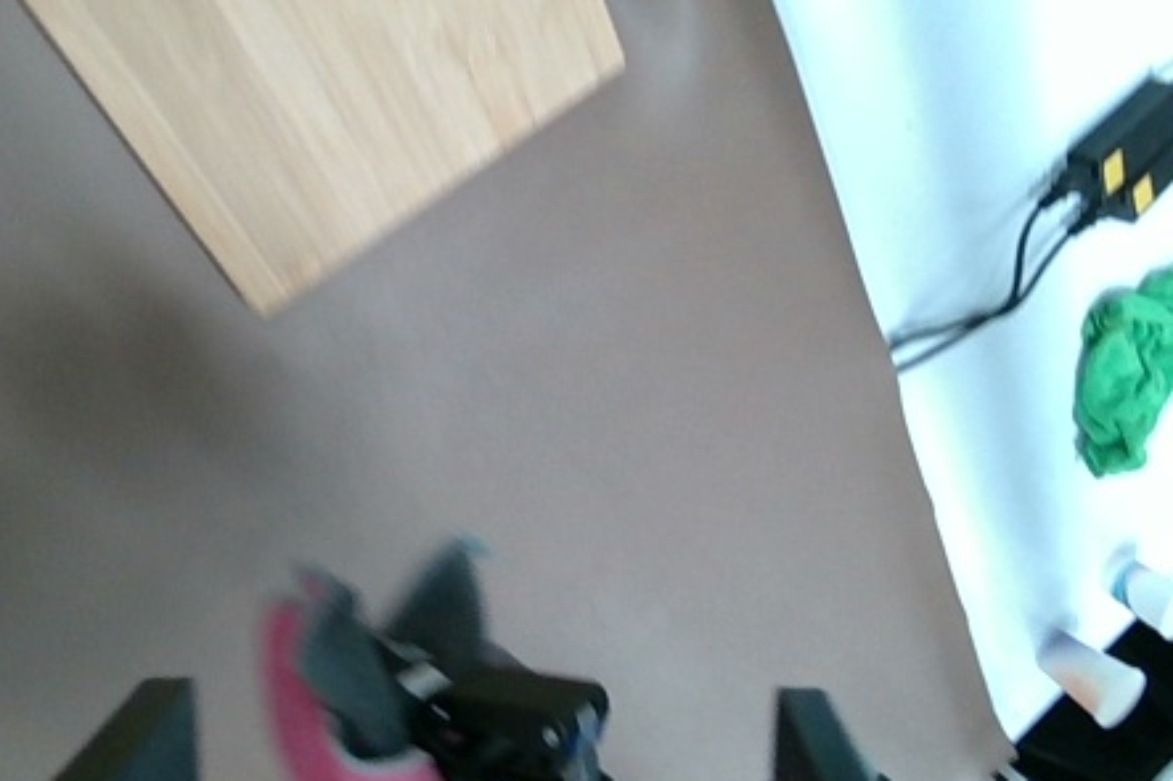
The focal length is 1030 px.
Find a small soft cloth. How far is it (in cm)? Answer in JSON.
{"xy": [1134, 361], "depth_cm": 99.5}
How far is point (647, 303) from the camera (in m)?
0.654
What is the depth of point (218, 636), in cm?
58.0
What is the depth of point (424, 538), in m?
0.633
